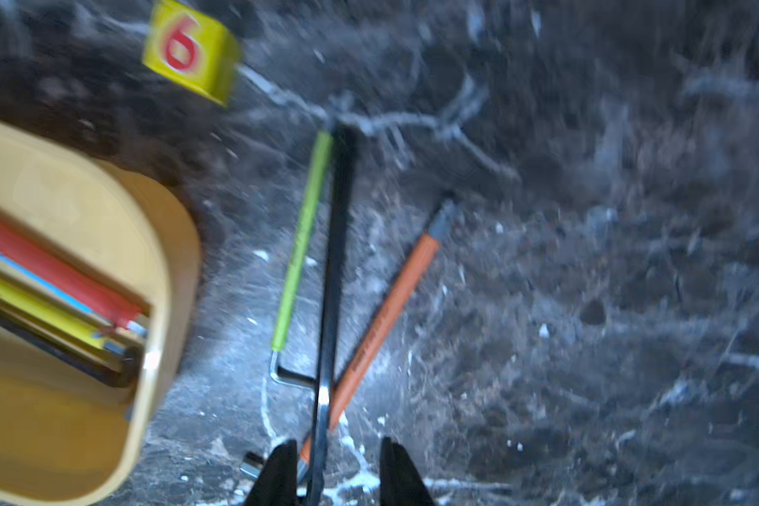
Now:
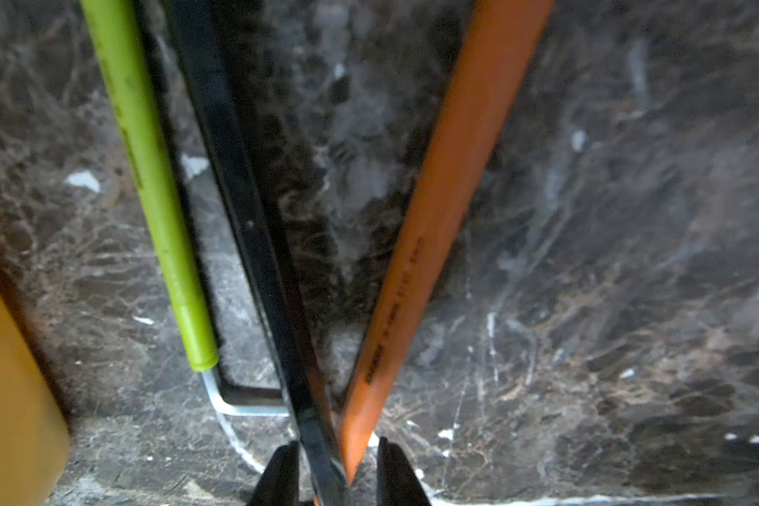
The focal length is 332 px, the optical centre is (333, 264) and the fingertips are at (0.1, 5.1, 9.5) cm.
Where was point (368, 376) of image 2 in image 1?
[351, 373]
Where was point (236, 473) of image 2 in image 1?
[252, 434]
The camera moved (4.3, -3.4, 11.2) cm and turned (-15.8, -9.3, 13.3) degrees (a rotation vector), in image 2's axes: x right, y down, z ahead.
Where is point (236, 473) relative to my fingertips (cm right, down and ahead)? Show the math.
Same point in image 1: (252, 434)
Lens distortion: small
With the camera's turn undone = (252, 434) rotated by (15.8, 9.3, -13.3) degrees = (339, 335)
Disparity in y = 335 - 473 = -138 px
Pixels from centre = 335 - 264 = 71 px
Depth = (focal length * move down - pixels from centre * move ahead) / disparity = (332 * (-3.4) - 71 * 11.2) / (-138) = (-1128.8 - 795.2) / (-138) = -1924 / (-138) = 13.9 cm
Right of the camera ≈ -4.1 cm
Down from the camera ≈ 8.2 cm
Offset = (right, down, depth) - fingertips = (-4.1, 8.2, 13.9) - (0.1, 5.1, 9.5) = (-4.2, 3.1, 4.4) cm
If I closed now, would that point be between the fingertips? no
